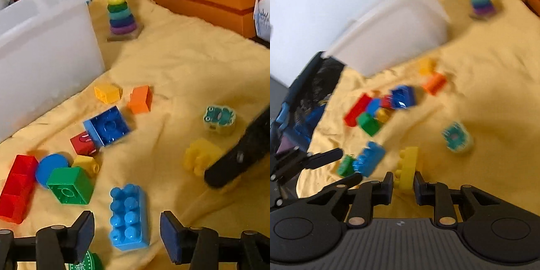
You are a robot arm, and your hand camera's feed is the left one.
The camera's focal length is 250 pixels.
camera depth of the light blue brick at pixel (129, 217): 16.7 centimetres.
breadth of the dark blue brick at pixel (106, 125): 3.9 centimetres.
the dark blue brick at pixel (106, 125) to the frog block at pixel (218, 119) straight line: 10.8 centimetres.
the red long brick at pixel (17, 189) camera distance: 22.6 centimetres.
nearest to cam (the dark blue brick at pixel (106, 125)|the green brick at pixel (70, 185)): The green brick.
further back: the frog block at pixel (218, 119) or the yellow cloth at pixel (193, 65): The yellow cloth.
